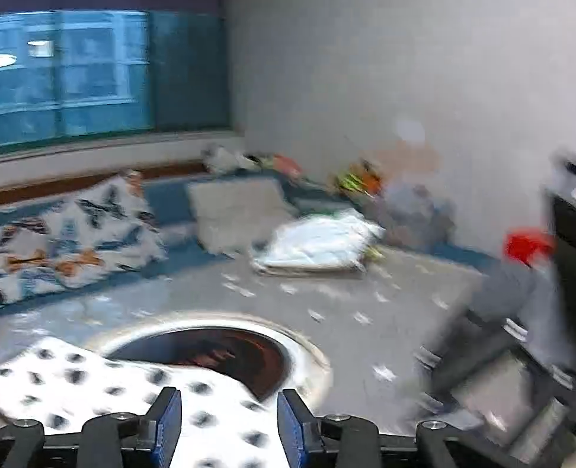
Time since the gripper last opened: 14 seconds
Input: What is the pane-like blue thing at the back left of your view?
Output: It is a window.
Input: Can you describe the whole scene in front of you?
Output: I see a grey surface in a room with pale walls and a window at the back left. A white cloth with dark spots lies near a round dark shape with a pale rim, and patterned fabric, a pale cushion and a folded white cloth are farther back. Dark gripper fingers show along the bottom edge, and a blurry dark object is on the right.
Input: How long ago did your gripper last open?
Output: 14 seconds ago
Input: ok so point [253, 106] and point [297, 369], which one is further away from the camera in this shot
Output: point [253, 106]
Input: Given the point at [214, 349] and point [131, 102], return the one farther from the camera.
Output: point [131, 102]
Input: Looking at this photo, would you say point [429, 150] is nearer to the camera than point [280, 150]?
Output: Yes.
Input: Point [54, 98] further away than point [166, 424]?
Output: Yes.
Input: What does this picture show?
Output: It shows a blurry indoor view of a grey surface with a spotted white cloth, a round dark shape with a pale rim, and cushions and fabric near a window.
